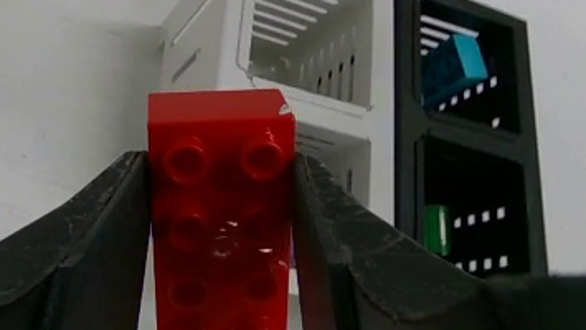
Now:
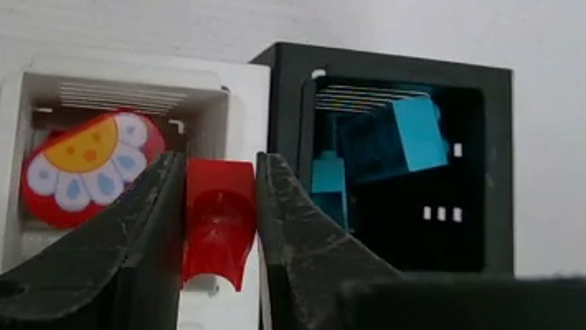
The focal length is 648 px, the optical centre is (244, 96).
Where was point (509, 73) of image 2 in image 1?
[524, 23]
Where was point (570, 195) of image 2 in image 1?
hidden
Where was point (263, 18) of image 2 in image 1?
hidden
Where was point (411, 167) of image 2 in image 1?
[468, 76]
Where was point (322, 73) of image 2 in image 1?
out of view
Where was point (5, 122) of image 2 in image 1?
out of view
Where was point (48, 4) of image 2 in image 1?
out of view
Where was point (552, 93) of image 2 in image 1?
hidden
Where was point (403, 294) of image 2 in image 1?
on the gripper
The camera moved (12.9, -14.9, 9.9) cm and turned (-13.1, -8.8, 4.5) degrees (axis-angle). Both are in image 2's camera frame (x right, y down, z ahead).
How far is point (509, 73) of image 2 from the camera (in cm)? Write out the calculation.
Same point in image 1: (524, 23)
Lens distortion: small
Corrected for the turn = (524, 23) rotated by (13.1, 8.8, -4.5) degrees = (660, -178)
Shift in y = -178 − 73 = -251 px
Pixels from centre = -178 − 96 = -274 px
Depth = (focal length × move down − pixels from centre × move ahead) ÷ shift = (648 × (-14.9) − (-274) × 9.9) ÷ (-251) = (-9655.2 − (-2712.6)) ÷ (-251) = -6942.6 ÷ (-251) = 27.7 cm
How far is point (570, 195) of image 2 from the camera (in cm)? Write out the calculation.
Same point in image 1: hidden, so can't triangulate
Estimated depth ≈ 42.4 cm
